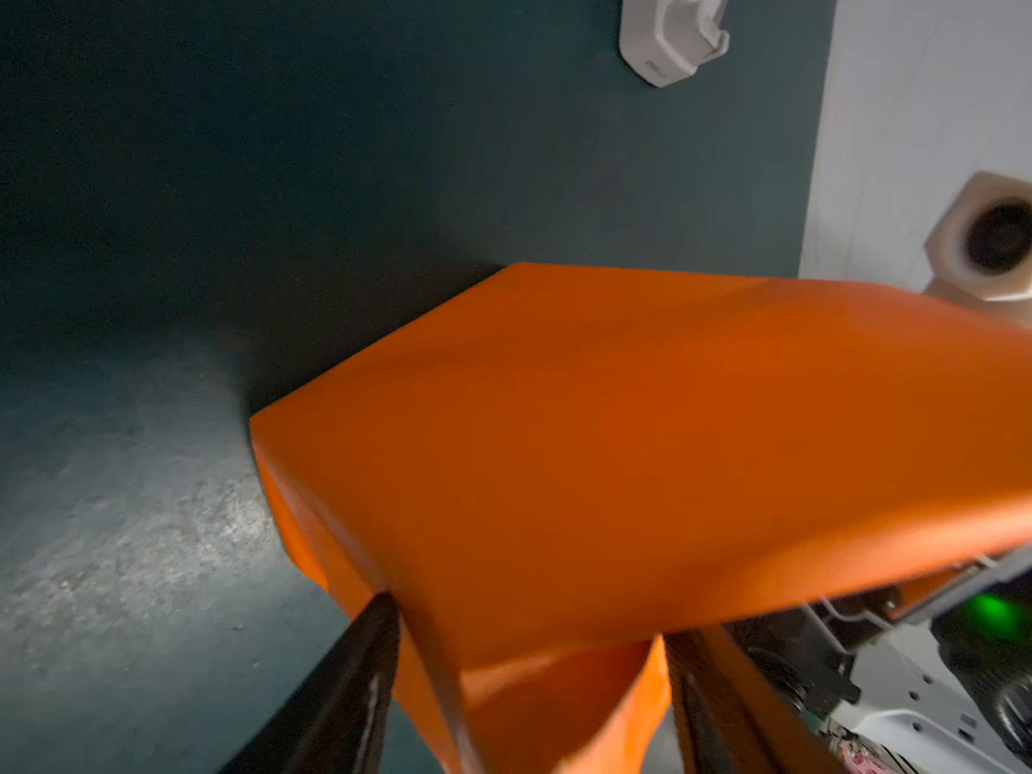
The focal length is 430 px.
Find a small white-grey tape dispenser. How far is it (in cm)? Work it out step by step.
Position in the image: (671, 40)
Endpoints: (618, 44), (729, 44)
Size in pixels = 729 − 618 = 111 px
Actual size ≈ 6.0 cm
Depth = focal length × actual size / size in pixels = 430 × 6.0 / 111 = 23.2 cm
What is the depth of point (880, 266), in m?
0.527
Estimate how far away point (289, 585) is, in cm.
17.2
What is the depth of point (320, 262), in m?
0.158
